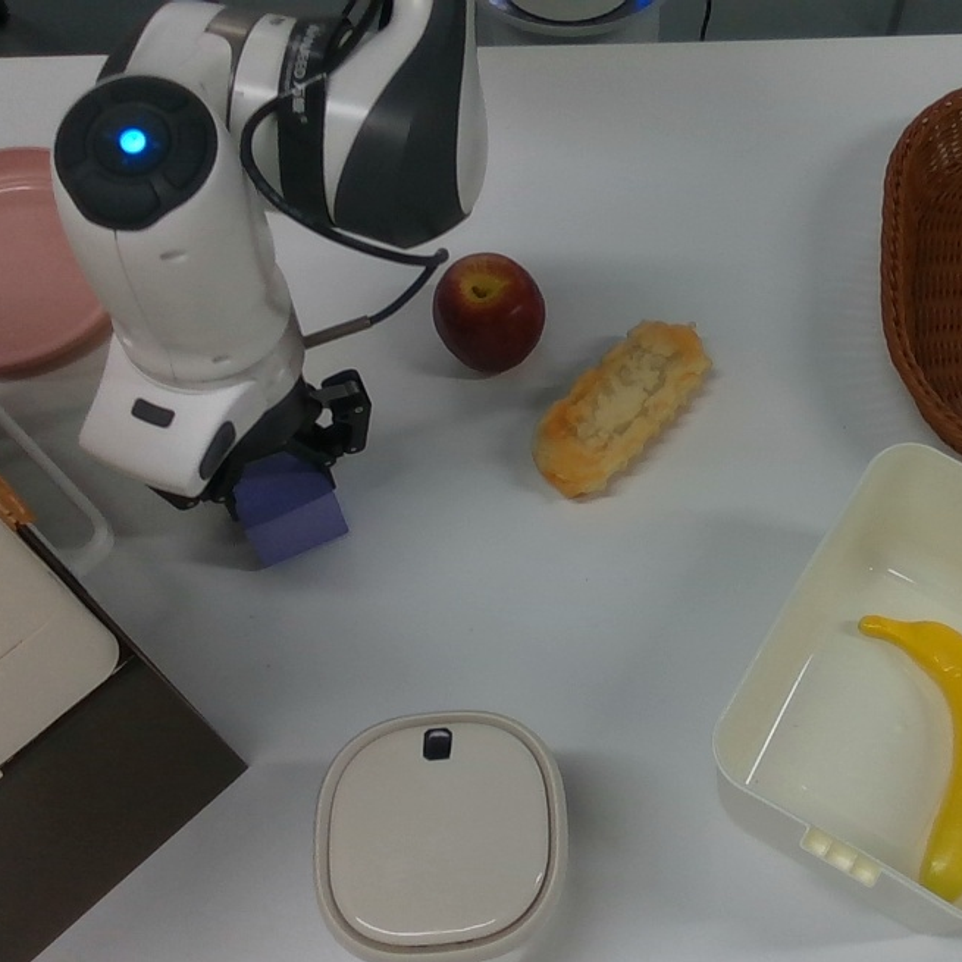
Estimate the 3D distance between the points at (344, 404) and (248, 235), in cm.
21.8
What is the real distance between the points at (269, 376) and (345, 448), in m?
0.160
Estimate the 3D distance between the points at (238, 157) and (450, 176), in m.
0.101
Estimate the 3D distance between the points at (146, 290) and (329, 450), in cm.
26.5
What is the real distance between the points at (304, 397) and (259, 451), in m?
0.042
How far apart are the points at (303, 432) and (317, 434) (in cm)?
4.4
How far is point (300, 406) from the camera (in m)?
0.750
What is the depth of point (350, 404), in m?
0.798
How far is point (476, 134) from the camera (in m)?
0.642
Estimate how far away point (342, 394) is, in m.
0.798
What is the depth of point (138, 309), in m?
0.595
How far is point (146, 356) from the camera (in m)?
0.644
